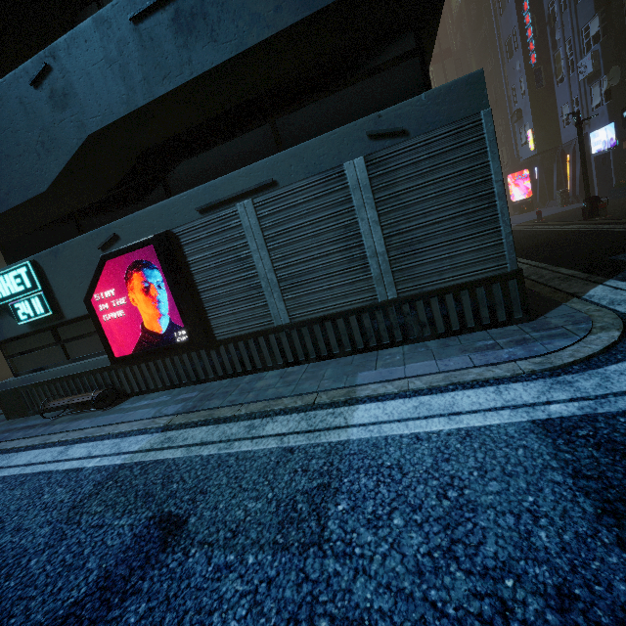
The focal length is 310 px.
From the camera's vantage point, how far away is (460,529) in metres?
1.99

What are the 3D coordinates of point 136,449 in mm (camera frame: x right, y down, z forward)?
(-2510, 1940, 4449)

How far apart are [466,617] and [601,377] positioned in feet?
8.74

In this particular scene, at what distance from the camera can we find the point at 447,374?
154 inches

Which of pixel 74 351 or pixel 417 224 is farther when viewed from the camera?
pixel 74 351

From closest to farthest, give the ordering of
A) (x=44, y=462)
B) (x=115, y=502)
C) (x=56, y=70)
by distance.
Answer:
1. (x=115, y=502)
2. (x=44, y=462)
3. (x=56, y=70)

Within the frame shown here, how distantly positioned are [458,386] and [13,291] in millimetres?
8997

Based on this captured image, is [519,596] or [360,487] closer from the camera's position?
[519,596]

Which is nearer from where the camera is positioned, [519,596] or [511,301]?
[519,596]

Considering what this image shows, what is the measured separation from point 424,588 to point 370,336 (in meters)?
3.73

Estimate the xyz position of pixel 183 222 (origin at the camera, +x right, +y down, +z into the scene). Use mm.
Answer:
(-2326, -1624, 5617)

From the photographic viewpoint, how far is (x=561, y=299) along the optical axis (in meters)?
5.18

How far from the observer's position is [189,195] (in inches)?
215

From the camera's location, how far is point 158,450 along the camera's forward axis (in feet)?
13.9

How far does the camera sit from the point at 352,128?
4.59m

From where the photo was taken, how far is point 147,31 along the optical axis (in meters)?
4.93

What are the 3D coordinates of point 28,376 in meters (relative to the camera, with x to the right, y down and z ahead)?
(-6.94, 1.54, 7.64)

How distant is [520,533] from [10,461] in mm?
7527

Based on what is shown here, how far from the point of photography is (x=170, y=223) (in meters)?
5.68

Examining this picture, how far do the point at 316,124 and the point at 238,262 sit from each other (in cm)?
305

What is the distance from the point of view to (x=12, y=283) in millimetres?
6828

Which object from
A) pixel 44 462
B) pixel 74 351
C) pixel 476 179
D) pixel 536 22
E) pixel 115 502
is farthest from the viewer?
pixel 536 22

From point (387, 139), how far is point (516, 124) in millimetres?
26971
